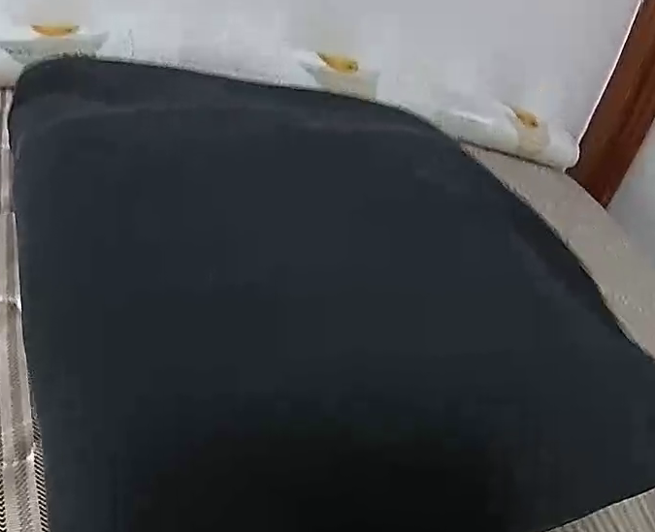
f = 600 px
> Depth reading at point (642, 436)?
20.3 centimeters
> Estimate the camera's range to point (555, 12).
63.7 centimeters
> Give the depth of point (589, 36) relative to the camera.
67.9 centimeters
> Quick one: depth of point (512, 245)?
24.7 centimeters
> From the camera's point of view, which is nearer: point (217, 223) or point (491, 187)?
Point (217, 223)
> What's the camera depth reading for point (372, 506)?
14.0 centimeters
